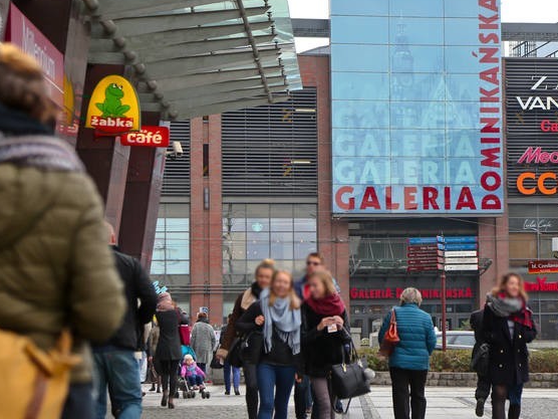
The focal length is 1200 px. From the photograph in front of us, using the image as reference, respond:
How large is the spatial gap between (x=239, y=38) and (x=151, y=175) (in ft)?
20.5

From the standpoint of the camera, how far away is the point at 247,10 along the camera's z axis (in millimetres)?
19561

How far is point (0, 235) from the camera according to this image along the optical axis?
312 centimetres

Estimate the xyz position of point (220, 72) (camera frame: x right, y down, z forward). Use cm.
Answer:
(-115, -268, 2360)

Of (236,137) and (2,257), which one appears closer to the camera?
(2,257)

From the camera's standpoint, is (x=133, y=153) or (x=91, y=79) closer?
(x=91, y=79)

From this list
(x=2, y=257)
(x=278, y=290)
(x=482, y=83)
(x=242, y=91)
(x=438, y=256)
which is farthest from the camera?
(x=482, y=83)

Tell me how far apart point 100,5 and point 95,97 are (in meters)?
2.53

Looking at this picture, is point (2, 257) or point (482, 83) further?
point (482, 83)

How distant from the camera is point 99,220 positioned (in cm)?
324

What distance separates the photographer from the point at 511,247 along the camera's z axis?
65.0 metres

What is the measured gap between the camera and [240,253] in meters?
63.9

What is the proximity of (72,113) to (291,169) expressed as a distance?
152ft

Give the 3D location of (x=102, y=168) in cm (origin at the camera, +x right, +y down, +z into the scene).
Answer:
(-308, -72, 2108)

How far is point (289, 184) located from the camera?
6399cm

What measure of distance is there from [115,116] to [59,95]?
3.36m

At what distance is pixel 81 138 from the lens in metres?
20.9

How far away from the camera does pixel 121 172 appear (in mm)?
22275

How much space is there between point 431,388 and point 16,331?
952 inches

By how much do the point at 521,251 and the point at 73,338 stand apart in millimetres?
63236

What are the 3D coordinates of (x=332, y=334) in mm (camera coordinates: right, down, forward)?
(469, 1088, 10475)

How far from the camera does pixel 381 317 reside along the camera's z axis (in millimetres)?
63535

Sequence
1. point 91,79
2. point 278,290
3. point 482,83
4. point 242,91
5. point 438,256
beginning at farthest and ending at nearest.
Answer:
point 482,83 > point 438,256 > point 242,91 > point 91,79 > point 278,290
